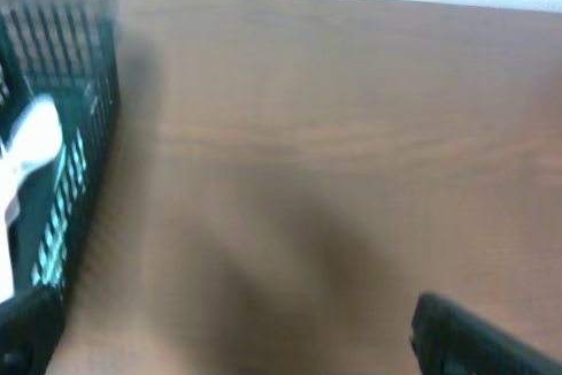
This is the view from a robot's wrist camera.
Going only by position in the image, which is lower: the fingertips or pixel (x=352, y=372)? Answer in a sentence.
Pixel (x=352, y=372) is lower in the image.

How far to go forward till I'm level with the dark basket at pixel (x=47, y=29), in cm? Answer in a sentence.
Ignoring sideways offset, the dark basket at pixel (x=47, y=29) is ahead of the fingertips along the tool axis by 27.3 centimetres.

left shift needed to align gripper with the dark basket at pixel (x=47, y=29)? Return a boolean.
true

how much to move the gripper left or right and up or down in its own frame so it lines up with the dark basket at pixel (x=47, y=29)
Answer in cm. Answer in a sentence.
The alignment correction needed for the dark basket at pixel (x=47, y=29) in the end effector's frame is 16.4 centimetres left and 5.8 centimetres up.

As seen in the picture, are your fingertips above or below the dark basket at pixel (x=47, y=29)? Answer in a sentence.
The fingertips appear below the dark basket at pixel (x=47, y=29) in the picture.

